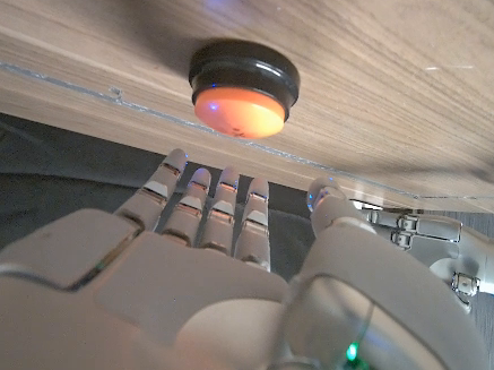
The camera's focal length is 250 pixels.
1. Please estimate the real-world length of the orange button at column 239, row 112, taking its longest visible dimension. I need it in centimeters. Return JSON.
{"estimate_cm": 6.3}
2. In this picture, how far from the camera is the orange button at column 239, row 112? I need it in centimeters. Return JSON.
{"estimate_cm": 17.4}
